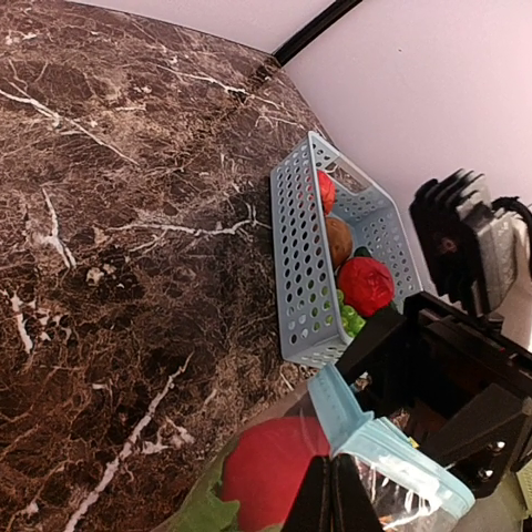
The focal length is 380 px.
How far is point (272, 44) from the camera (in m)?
0.78
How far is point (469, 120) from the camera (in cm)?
71.0
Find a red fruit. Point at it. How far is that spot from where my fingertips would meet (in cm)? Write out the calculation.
Where the fingertips would meet: pixel (331, 468), depth ≈ 9.2 cm
Red fruit: pixel (366, 282), depth ≈ 44.6 cm
Ahead = object depth - fingertip depth = 44.6 - 9.2 = 35.4 cm
Right of the fingertips ≈ 4.9 cm
Down from the fingertips ≈ -3.7 cm
Distance = √(ahead² + right² + down²) = √(35.4² + 4.9² + (-3.7)²) = 35.9 cm
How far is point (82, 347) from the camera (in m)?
0.22
